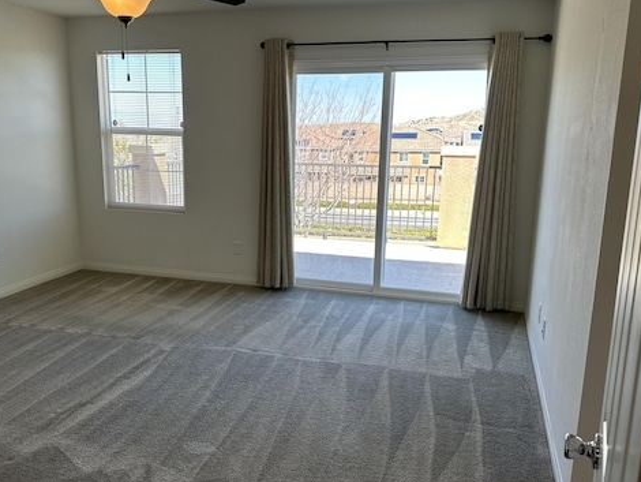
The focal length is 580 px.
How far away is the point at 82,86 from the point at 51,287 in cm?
201

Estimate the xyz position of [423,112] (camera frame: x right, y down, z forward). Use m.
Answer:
(0.87, -1.09, 5.06)

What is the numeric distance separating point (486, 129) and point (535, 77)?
53 centimetres

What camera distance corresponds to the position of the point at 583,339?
232 centimetres

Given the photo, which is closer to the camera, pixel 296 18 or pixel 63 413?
pixel 63 413

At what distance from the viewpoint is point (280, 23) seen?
512 centimetres

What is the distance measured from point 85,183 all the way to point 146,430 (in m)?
3.73

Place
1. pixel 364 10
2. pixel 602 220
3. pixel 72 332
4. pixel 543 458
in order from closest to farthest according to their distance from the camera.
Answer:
pixel 602 220
pixel 543 458
pixel 72 332
pixel 364 10

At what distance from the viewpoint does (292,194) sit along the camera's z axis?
5.30 m

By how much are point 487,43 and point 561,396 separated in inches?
121

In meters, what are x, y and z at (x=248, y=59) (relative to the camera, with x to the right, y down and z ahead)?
(-0.65, -1.64, 5.25)

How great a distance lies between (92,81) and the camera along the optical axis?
5624 millimetres

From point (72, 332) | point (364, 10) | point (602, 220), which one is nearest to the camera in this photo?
point (602, 220)

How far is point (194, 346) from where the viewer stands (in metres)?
4.01

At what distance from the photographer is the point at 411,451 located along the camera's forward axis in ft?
9.18

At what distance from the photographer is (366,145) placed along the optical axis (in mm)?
5213

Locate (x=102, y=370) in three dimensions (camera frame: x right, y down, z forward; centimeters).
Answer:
(-137, 82, 354)

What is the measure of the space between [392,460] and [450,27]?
3526 mm

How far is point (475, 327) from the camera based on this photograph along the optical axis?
15.1 ft

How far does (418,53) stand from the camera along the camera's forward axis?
4.92 m

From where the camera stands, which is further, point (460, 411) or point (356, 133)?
point (356, 133)

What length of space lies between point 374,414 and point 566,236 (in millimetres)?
1346

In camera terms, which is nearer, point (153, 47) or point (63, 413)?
point (63, 413)
